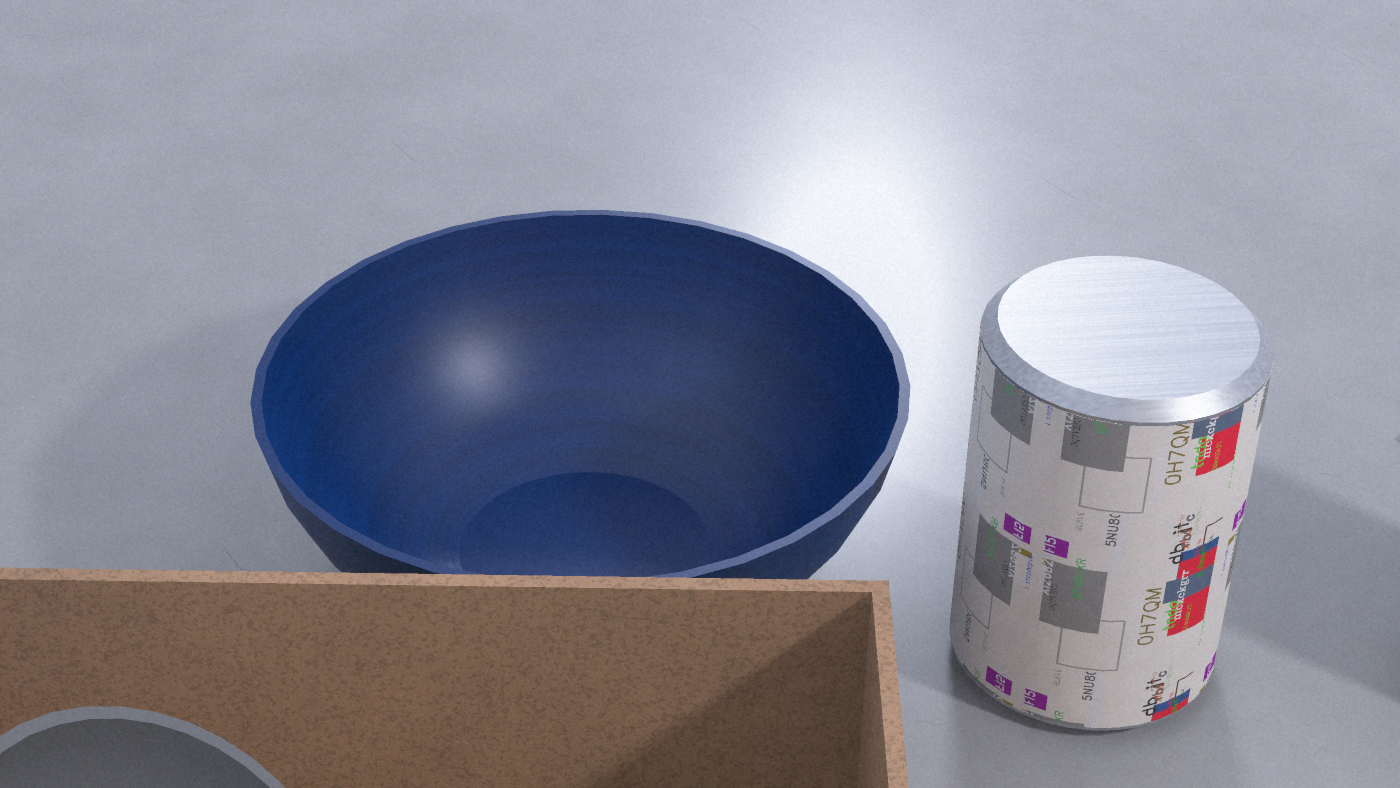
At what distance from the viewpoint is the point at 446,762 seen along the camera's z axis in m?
0.57

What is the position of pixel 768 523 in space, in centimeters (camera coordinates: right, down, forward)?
(2.0, 3.8, 66.4)

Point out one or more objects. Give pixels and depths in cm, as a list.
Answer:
- can (1105,488): 55.8 cm

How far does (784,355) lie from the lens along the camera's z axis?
0.69 metres

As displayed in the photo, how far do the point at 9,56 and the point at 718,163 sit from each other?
30.1 centimetres

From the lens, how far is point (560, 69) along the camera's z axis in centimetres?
92.0

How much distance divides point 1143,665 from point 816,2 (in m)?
0.46

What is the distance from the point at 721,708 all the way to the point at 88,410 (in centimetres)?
26.8

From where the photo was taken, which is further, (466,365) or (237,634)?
(466,365)

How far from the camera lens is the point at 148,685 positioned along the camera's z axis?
55.9 cm

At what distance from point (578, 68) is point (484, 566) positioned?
0.32 metres

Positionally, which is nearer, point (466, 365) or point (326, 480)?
point (326, 480)

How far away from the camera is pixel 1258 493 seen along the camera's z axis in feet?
2.28

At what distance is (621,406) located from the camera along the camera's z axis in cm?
70.5

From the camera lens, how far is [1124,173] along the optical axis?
2.812 feet

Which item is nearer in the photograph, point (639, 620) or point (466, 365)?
point (639, 620)

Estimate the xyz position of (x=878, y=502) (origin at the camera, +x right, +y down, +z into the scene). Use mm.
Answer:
(55, 33, 690)

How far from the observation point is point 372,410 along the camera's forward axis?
0.68 m
